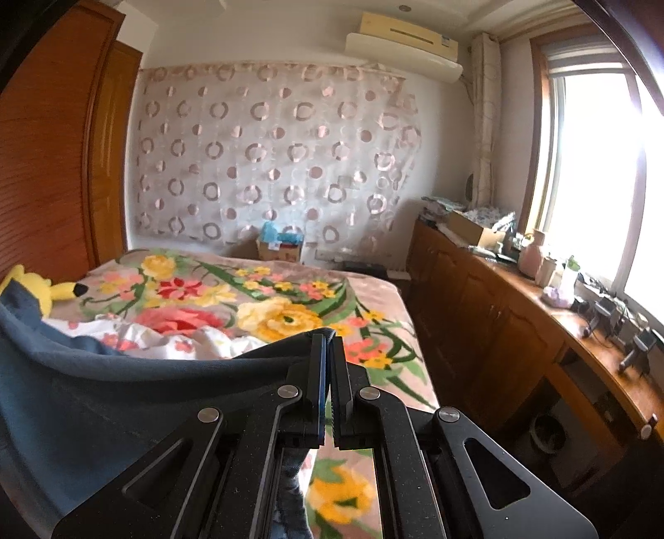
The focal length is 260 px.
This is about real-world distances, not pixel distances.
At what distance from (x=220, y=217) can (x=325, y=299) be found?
3.954ft

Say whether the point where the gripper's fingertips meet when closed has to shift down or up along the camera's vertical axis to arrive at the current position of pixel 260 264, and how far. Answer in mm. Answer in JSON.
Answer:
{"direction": "up", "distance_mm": 88}

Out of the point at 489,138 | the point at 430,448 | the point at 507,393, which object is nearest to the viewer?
the point at 430,448

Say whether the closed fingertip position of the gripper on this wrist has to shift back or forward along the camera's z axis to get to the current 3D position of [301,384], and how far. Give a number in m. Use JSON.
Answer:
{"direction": "back", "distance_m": 0.045}

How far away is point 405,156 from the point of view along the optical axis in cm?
166.4

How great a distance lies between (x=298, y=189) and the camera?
1.771m

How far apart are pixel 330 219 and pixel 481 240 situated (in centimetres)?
106.6

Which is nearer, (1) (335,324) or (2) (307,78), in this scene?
(1) (335,324)

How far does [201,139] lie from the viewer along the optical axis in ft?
5.019

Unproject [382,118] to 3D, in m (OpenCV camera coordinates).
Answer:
(0.415, -1.113, 1.539)

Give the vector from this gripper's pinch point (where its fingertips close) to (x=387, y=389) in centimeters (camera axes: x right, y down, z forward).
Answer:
(17.1, 27.7, 49.8)

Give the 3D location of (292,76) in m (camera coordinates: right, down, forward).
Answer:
(-0.222, -1.399, 1.392)

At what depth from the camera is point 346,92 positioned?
1.457m

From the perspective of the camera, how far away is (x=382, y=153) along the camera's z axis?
1646mm

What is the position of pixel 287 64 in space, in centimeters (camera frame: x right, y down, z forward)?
(-25.6, -149.9, 134.8)

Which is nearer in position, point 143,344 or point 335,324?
point 143,344

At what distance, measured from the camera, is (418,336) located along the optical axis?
5.382ft

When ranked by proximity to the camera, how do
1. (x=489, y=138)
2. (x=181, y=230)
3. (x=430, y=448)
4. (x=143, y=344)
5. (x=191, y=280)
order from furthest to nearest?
(x=181, y=230), (x=489, y=138), (x=191, y=280), (x=143, y=344), (x=430, y=448)

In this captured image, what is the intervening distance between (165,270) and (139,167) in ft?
4.055

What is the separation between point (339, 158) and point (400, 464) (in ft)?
6.023

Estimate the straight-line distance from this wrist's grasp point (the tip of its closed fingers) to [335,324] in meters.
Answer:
0.795

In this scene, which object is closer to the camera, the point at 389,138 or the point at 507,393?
the point at 507,393

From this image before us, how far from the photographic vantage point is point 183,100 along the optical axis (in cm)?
137.4

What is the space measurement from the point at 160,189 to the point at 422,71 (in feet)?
7.262

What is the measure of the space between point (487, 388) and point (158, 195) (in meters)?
2.494

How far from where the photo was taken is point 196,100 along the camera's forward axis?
1.391 meters

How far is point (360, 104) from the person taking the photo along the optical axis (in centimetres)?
149.5
